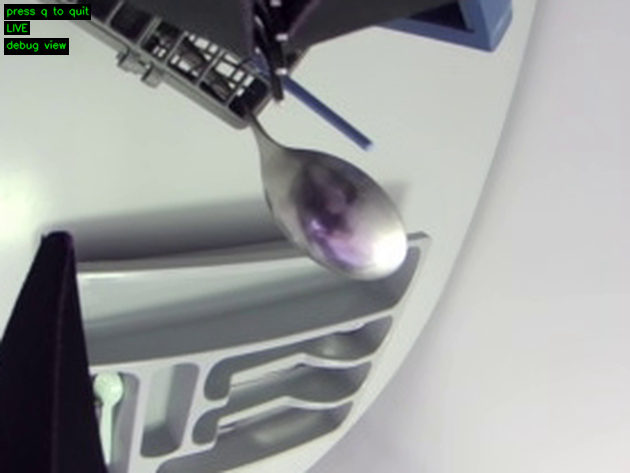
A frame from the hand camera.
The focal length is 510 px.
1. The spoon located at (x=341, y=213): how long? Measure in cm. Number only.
6.9
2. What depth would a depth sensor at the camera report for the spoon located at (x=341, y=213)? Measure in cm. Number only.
17.9
